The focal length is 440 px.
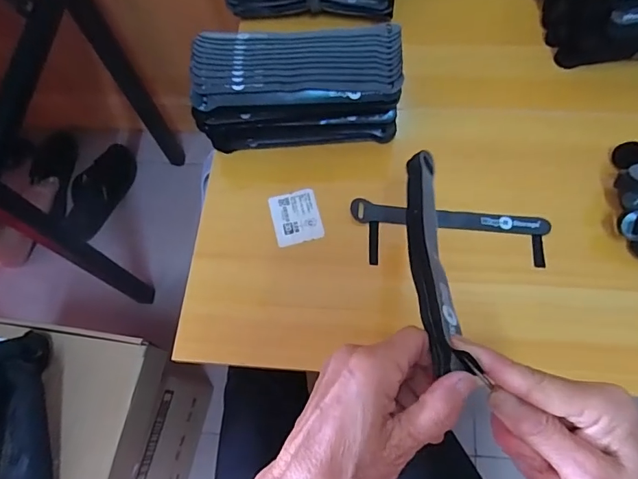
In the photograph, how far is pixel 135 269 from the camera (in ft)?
3.21

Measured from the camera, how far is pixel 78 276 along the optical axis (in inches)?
38.57

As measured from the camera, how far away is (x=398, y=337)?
238mm

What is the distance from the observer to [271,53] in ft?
1.43

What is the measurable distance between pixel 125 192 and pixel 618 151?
998mm

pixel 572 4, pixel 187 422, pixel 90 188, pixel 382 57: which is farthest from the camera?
pixel 90 188

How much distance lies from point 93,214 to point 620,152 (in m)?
1.02

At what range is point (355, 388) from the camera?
0.719 ft

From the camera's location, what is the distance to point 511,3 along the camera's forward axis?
63.9 cm

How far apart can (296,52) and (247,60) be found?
0.05 metres

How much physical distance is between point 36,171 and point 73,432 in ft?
2.66

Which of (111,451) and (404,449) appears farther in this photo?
(111,451)

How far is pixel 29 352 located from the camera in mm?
560

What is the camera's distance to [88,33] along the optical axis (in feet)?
2.39

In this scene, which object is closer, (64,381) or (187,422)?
(64,381)

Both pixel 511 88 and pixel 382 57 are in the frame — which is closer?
pixel 382 57

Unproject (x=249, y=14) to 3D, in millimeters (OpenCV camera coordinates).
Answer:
(-90, -291, 571)

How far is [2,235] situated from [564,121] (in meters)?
1.05

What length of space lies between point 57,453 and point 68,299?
0.52 meters

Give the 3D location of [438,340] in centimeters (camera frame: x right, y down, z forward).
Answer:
(6.7, 5.6, 24.6)

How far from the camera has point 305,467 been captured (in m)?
0.21

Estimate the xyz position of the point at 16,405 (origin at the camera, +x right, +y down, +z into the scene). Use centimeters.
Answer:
(-34.0, 18.7, 49.8)

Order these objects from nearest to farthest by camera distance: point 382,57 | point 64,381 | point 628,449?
1. point 628,449
2. point 382,57
3. point 64,381
